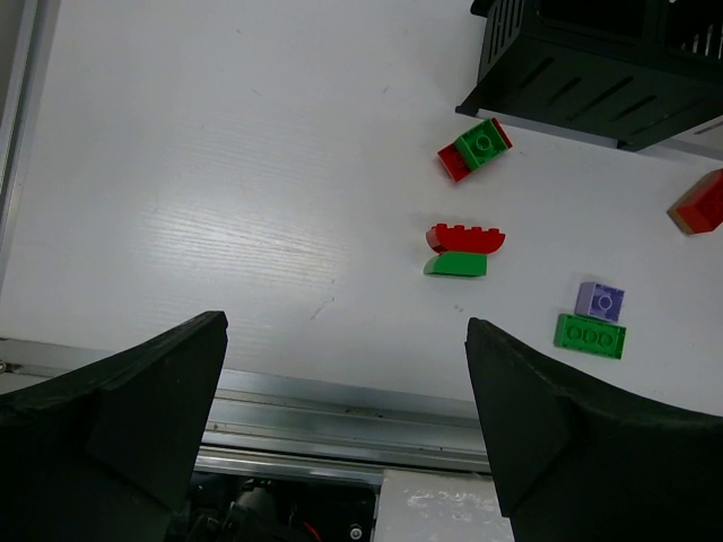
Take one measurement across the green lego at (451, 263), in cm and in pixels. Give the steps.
Physical size ~ 5.0 cm
Edge pixels: (428, 262), (486, 266)
Size in pixels = sqrt((486 - 428)**2 + (266 - 262)**2) = 58 px
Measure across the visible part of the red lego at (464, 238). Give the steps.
Physical size ~ 6.7 cm
Edge pixels: (426, 237), (504, 240)
Size in pixels = sqrt((504 - 426)**2 + (240 - 237)**2) = 78 px
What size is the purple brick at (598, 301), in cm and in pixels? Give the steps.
Physical size ~ 3.8 cm
Edge pixels: (579, 297), (621, 306)
Size in pixels = sqrt((621 - 579)**2 + (306 - 297)**2) = 43 px
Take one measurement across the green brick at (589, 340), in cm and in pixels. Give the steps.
Physical size ~ 3.2 cm
Edge pixels: (587, 353), (593, 319)
Size in pixels = sqrt((593 - 587)**2 + (353 - 319)**2) = 35 px
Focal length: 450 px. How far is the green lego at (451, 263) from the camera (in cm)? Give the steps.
Distance from the camera = focal length * physical size / size in pixels = 450 * 5.0 / 58 = 38.8 cm
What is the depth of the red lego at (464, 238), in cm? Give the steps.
Distance from the camera = focal length * physical size / size in pixels = 450 * 6.7 / 78 = 38.7 cm
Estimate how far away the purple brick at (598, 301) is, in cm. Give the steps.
Distance from the camera = focal length * physical size / size in pixels = 450 * 3.8 / 43 = 39.8 cm
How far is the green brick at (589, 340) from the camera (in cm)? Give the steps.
Distance from the camera = focal length * physical size / size in pixels = 450 * 3.2 / 35 = 41.1 cm
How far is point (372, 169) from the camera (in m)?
0.40
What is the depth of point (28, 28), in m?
0.38
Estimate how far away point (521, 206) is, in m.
0.42
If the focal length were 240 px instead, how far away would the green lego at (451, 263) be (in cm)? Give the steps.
Distance from the camera = focal length * physical size / size in pixels = 240 * 5.0 / 58 = 20.7 cm
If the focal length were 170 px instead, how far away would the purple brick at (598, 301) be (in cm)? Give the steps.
Distance from the camera = focal length * physical size / size in pixels = 170 * 3.8 / 43 = 15.0 cm
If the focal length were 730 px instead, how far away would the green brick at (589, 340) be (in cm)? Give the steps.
Distance from the camera = focal length * physical size / size in pixels = 730 * 3.2 / 35 = 66.7 cm
